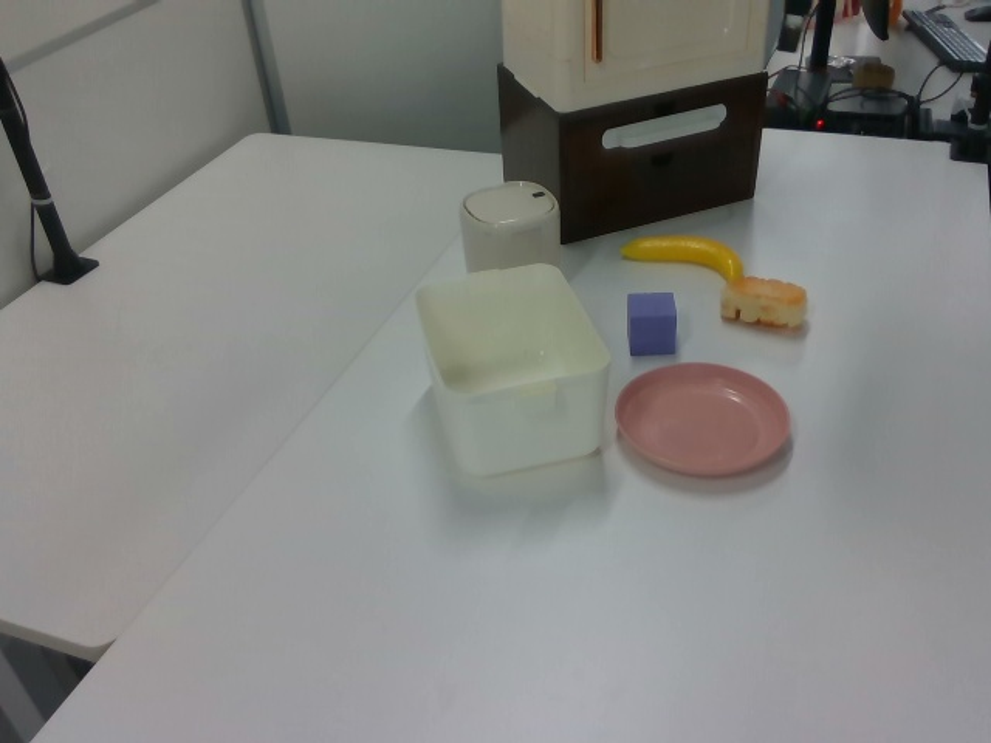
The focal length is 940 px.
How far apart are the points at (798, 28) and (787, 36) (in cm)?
1.3
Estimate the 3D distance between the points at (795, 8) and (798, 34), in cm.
3.6
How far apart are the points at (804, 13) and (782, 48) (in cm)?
4.1
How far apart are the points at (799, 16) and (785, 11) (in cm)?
1.5
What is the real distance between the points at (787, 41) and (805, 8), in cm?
4.2
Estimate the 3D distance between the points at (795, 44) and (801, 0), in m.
0.05
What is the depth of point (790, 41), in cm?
98.8
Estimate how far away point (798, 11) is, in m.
0.96
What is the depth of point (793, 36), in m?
0.98
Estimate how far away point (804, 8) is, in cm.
95.4
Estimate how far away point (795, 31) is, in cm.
98.1
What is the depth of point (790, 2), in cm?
95.5
